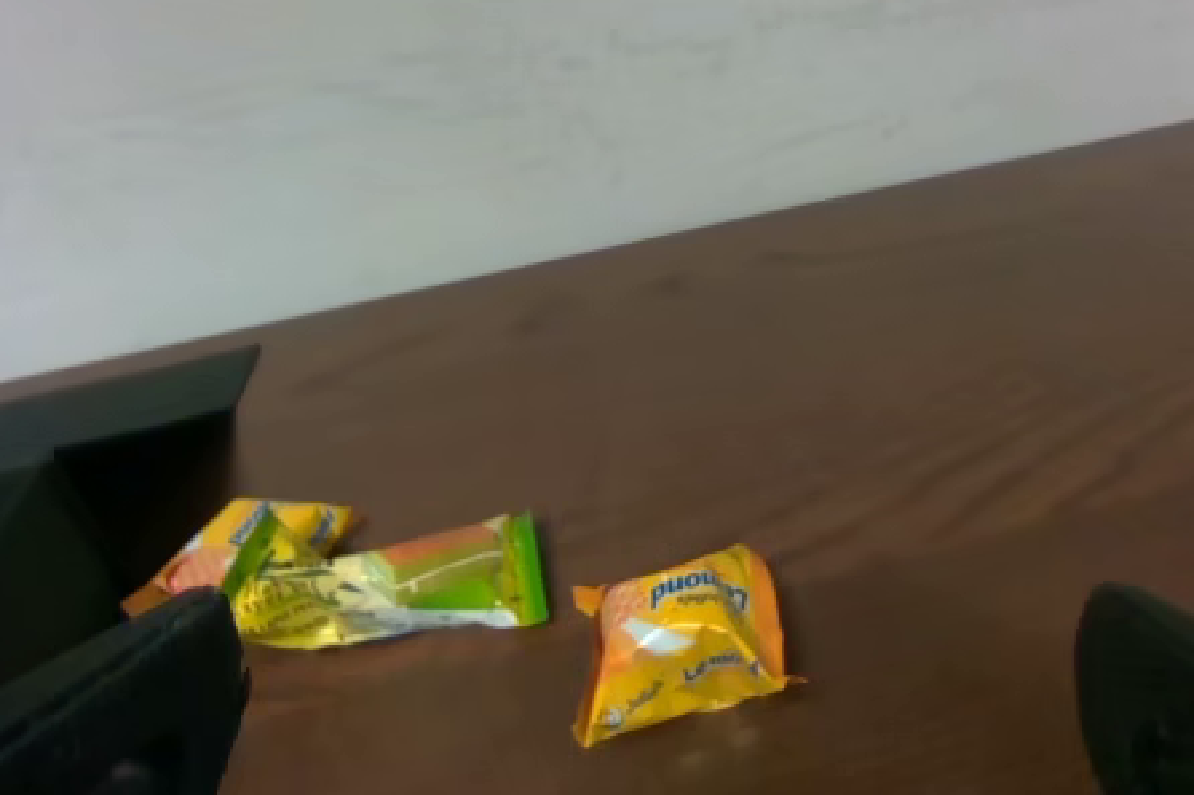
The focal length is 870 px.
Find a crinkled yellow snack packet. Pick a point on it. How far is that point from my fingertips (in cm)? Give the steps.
Where the fingertips would meet: pixel (643, 655), depth ≈ 9.5 cm
Crinkled yellow snack packet: pixel (692, 635), depth ≈ 26.4 cm
Forward = object depth - fingertip depth = 26.4 - 9.5 = 16.9 cm
Right of the fingertips ≈ 1.4 cm
Down from the fingertips ≈ 5.6 cm
Distance = sqrt(forward^2 + right^2 + down^2) = sqrt(16.9^2 + 1.4^2 + 5.6^2) = 17.9 cm
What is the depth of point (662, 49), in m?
0.576
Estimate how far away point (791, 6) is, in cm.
57.7
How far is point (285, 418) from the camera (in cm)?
48.8
